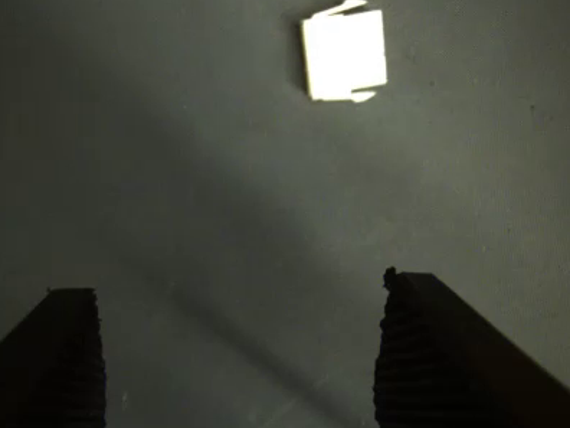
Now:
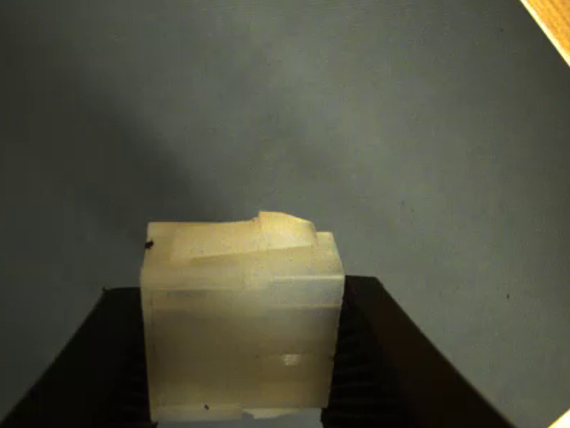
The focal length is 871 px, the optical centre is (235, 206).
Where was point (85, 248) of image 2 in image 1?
[225, 122]
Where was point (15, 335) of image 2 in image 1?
[162, 212]
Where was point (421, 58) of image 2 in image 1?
out of view
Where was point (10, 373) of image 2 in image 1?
[159, 251]
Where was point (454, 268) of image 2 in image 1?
out of view
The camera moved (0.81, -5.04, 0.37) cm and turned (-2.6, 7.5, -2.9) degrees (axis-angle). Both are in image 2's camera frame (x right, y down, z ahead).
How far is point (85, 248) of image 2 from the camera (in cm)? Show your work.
Same point in image 1: (225, 122)
Lens distortion: small
Corrected for the turn = (225, 122) rotated by (2.6, -7.5, 2.9) degrees = (115, 78)
Shift in y = 78 - 248 = -170 px
Pixels from centre = 78 - 206 = -128 px
Depth = (focal length * move down - pixels from centre * move ahead) / shift = (871 * (-5.04) - (-128) * 0.37) / (-170) = (-4389.84 - (-47.36)) / (-170) = -4342.48 / (-170) = 25.5 cm
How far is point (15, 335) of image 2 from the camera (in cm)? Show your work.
Same point in image 1: (162, 212)
Lens distortion: small
Corrected for the turn = (162, 212) rotated by (2.6, -7.5, 2.9) degrees = (46, 165)
Shift in y = 165 - 335 = -170 px
Pixels from centre = 165 - 206 = -41 px
Depth = (focal length * move down - pixels from centre * move ahead) / shift = (871 * (-5.04) - (-41) * 0.37) / (-170) = (-4389.84 - (-15.17)) / (-170) = -4374.67 / (-170) = 25.7 cm
